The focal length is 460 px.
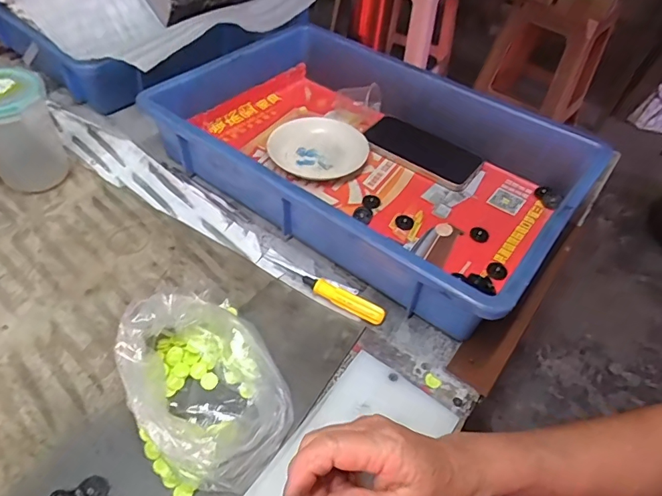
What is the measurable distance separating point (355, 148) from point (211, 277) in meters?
0.241

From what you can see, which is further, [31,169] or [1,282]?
[31,169]

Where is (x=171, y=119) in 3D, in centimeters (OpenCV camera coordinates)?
(-16.2, -13.0, 46.7)

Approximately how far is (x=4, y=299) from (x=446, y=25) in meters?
1.747

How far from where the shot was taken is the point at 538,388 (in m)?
1.054

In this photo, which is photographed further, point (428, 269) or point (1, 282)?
point (1, 282)

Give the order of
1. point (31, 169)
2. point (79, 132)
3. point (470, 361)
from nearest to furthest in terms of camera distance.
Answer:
point (470, 361)
point (31, 169)
point (79, 132)

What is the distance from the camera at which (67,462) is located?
31.4 cm

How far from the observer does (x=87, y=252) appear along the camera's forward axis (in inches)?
17.29

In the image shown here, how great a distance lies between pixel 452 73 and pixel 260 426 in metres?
2.149

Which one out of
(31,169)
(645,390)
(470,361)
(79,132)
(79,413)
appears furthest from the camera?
(645,390)

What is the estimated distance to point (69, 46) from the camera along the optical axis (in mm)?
527

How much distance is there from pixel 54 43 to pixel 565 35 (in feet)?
4.659

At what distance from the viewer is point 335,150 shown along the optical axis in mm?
567

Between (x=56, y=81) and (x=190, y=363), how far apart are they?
1.548ft

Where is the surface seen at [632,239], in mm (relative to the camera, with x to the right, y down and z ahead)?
(846, -22, 1306)

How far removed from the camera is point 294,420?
345 millimetres

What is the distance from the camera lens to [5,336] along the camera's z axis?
0.374m

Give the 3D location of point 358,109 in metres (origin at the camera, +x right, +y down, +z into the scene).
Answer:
(0.036, -0.182, 0.612)

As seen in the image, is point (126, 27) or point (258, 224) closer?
point (258, 224)

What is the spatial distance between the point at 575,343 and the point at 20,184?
116.2 centimetres

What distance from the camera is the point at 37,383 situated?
35.0cm

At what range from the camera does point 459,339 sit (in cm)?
40.1
